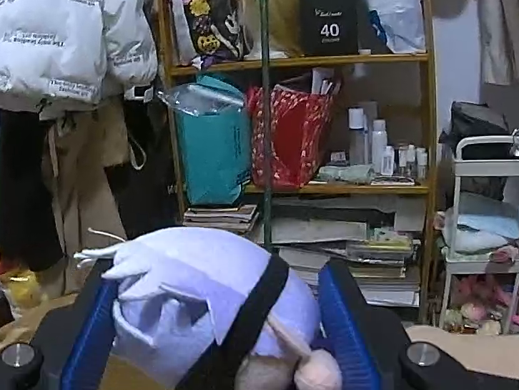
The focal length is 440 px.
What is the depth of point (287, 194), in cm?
116.7
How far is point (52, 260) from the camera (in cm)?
116.8
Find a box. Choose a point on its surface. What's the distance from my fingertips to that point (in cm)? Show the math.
Where the fingertips would meet: pixel (224, 277), depth ≈ 12.9 cm
Box: pixel (327, 14), depth ≈ 102.3 cm
Forward = object depth - fingertip depth = 102.3 - 12.9 = 89.4 cm
Right of the fingertips ≈ 26.2 cm
Down from the fingertips ≈ -38.2 cm
Distance = sqrt(forward^2 + right^2 + down^2) = sqrt(89.4^2 + 26.2^2 + (-38.2)^2) = 100.7 cm
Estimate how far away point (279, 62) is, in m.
1.067
